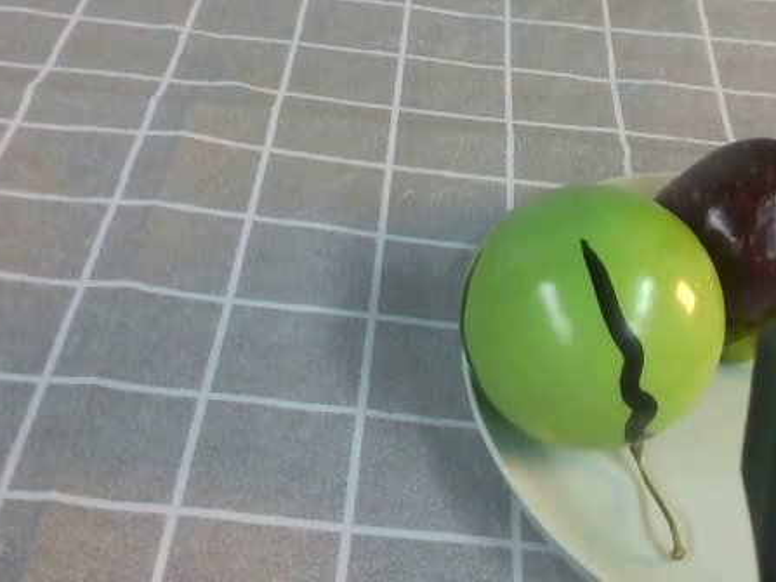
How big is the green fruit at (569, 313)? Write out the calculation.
Physical size ≈ 7.4 cm
Edges: (463, 298), (723, 335)
Size in pixels = sqrt((723 - 463)^2 + (335 - 298)^2) = 263 px
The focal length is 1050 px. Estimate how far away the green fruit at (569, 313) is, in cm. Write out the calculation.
Depth = focal length * physical size / size in pixels = 1050 * 7.4 / 263 = 29.5 cm
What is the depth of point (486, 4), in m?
0.52
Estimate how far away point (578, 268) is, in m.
0.29
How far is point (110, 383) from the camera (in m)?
0.33
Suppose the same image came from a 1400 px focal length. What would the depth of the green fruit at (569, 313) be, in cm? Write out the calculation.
Depth = focal length * physical size / size in pixels = 1400 * 7.4 / 263 = 39.4 cm
